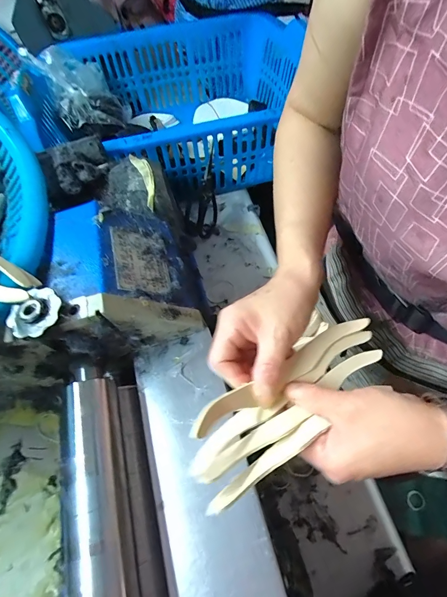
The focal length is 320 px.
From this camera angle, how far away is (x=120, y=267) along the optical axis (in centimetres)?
31.6

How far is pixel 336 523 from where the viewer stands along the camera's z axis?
392 millimetres

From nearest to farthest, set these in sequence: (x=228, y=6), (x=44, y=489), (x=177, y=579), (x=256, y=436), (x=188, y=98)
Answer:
(x=256, y=436)
(x=177, y=579)
(x=44, y=489)
(x=228, y=6)
(x=188, y=98)

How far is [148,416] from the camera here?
12.14 inches

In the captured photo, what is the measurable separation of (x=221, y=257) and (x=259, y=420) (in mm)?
394

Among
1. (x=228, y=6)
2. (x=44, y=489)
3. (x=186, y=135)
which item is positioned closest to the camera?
(x=44, y=489)

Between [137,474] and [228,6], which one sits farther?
[228,6]

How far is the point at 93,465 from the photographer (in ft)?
0.828

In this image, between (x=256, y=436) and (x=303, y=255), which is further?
(x=303, y=255)

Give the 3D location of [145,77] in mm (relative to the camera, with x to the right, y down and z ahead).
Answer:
(-181, -513, 743)

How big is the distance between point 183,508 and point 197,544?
27 millimetres

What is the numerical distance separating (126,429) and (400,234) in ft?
0.952

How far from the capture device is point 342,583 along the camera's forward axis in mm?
362

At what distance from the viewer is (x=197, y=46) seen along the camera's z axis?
71.5 cm

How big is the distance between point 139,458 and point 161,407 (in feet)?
0.163

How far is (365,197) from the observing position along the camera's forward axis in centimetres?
23.8

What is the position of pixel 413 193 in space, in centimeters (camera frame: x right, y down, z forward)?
(11.7, -6.5, 19.7)

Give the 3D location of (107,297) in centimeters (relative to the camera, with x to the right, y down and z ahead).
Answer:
(-9.9, -0.1, 27.1)

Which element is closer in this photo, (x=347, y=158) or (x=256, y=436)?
(x=256, y=436)

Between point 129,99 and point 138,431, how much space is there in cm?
79.3

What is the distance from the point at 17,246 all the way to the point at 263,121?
0.411 meters

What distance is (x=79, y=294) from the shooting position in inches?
11.58

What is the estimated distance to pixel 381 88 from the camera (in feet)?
0.655
